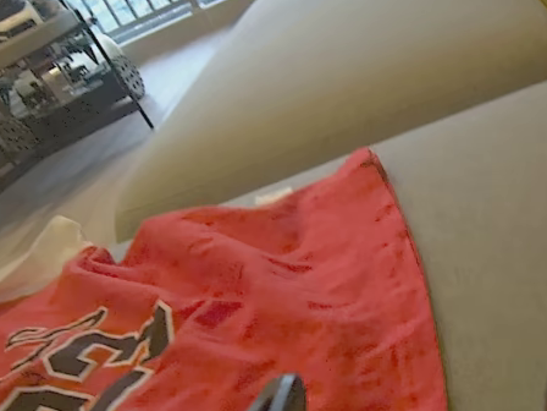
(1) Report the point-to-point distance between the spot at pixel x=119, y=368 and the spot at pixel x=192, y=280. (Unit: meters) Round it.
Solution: 0.06
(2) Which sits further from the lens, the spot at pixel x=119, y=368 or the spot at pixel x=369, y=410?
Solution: spot at pixel x=119, y=368
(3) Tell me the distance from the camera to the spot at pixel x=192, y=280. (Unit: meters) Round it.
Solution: 0.34
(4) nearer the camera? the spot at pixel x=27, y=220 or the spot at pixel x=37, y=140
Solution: spot at pixel x=27, y=220
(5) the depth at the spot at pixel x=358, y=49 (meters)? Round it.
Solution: 0.73
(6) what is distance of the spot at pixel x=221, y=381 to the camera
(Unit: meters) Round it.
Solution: 0.26
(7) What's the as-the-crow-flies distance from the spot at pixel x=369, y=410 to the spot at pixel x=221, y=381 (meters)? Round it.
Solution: 0.07
